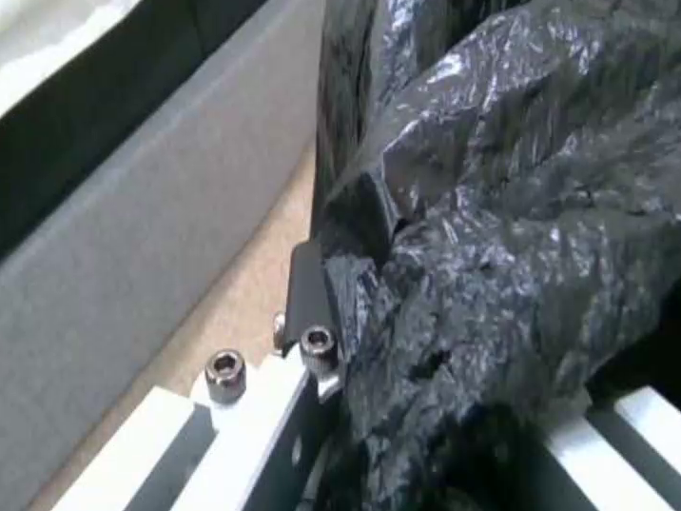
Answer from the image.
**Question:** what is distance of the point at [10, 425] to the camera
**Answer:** Approximately 41.5cm.

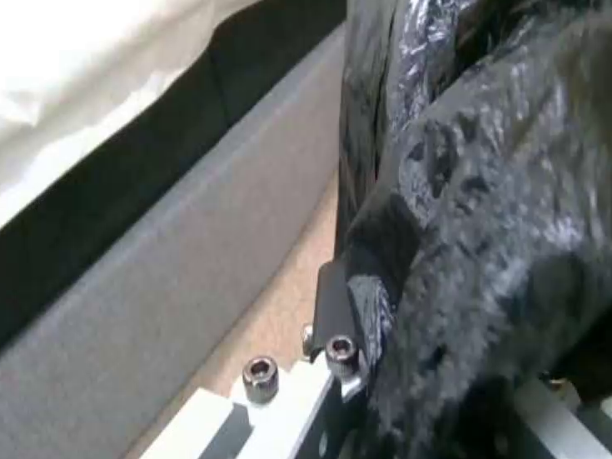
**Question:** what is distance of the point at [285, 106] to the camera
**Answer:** Approximately 64.4cm.

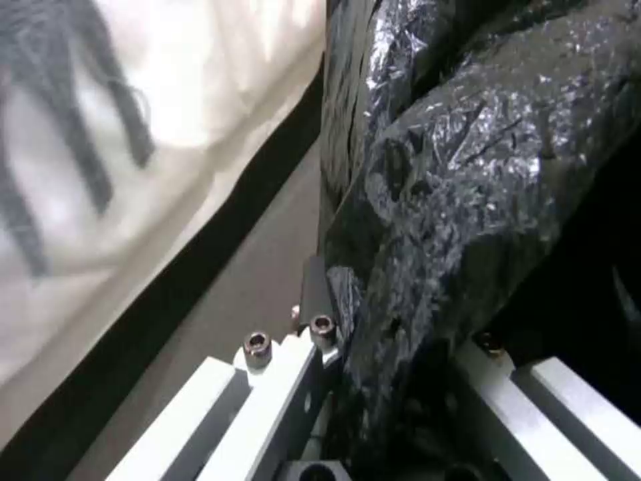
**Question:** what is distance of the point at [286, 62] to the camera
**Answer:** Approximately 44.4cm.

